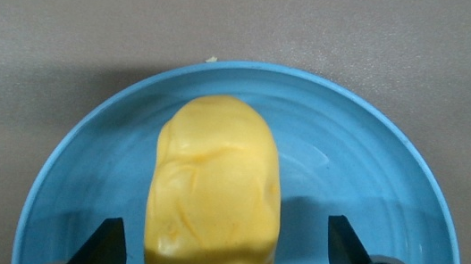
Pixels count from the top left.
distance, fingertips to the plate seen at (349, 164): 6cm
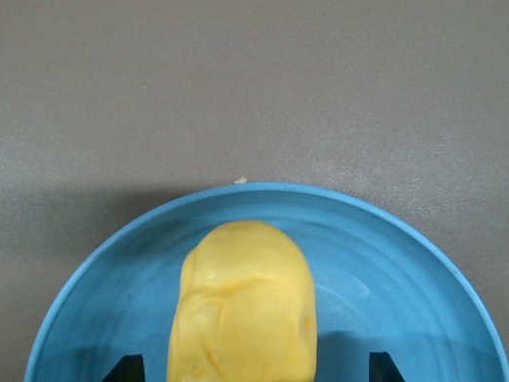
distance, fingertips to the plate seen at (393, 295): 6cm
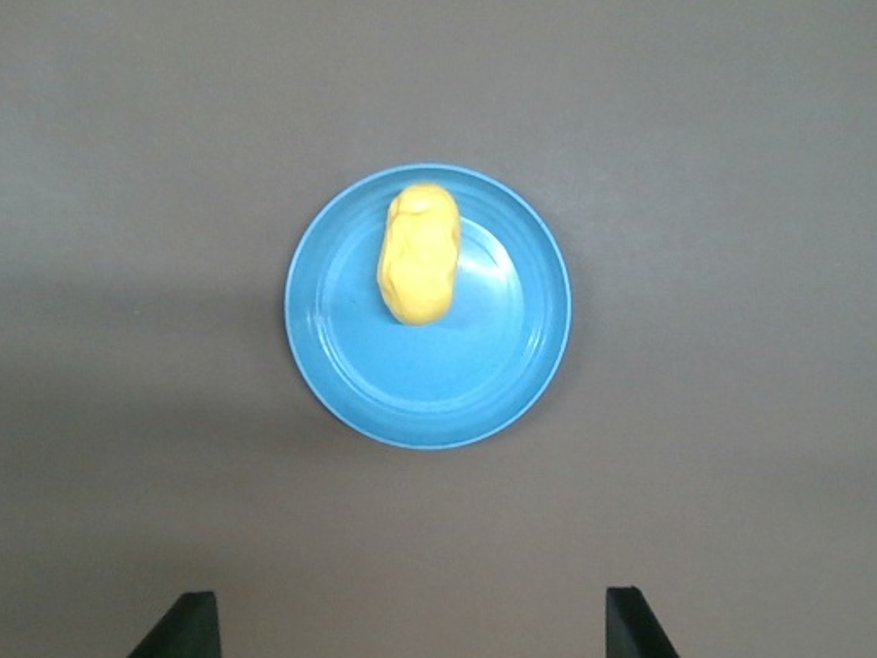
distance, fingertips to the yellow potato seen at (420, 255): 28cm
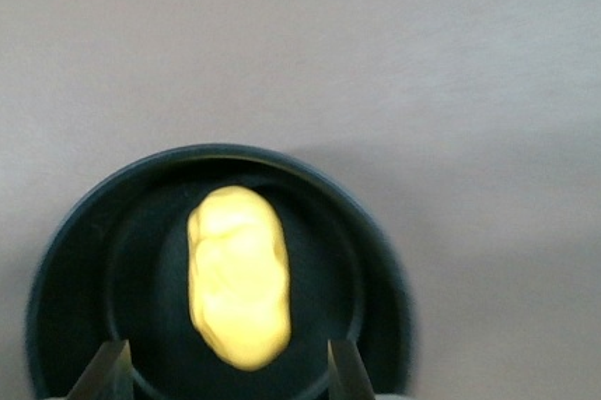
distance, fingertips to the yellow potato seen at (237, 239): 11cm
